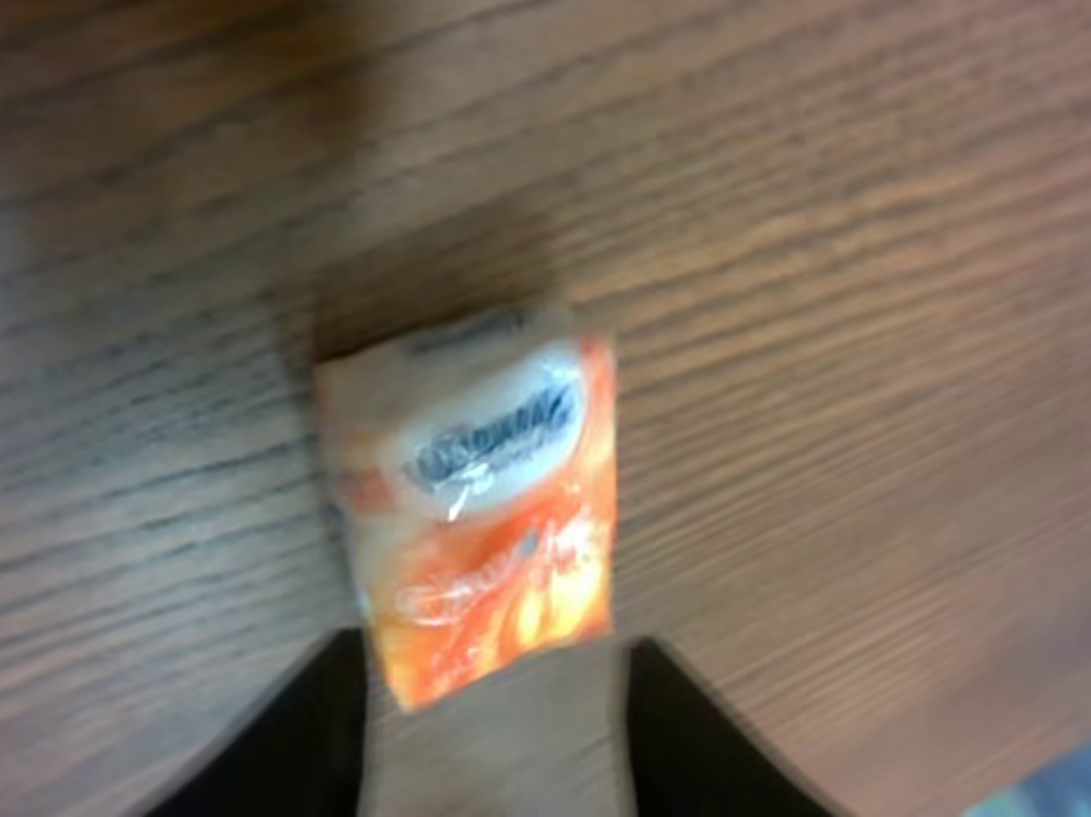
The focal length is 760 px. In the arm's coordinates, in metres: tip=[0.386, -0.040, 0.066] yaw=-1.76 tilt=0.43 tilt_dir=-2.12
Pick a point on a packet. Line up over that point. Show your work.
Packet: pixel (467, 410)
Spot straight below the gripper: (406, 484)
Gap right in the image ≈ 0.012 m
Gap up in the image ≈ 0.010 m
Image right, in the arm's axes = (cos(yaw), sin(yaw)) = (cos(-1.76), sin(-1.76)) = (-0.188, -0.982)
Image up, in the arm's axes = (-sin(yaw), cos(yaw)) = (0.982, -0.188)
Move = gap right × image right + gap up × image up = 0.012 × (-0.188, -0.982) + 0.010 × (0.982, -0.188) = (0.008, -0.014) m
Target = tip + move = (0.386, -0.040) + (0.008, -0.014) = (0.394, -0.054) m
Distance to move = √(0.008² + (-0.014)²) = 0.016 m
Lined up to begin with (within 0.02 m)? 0.016 < 0.02, so yes
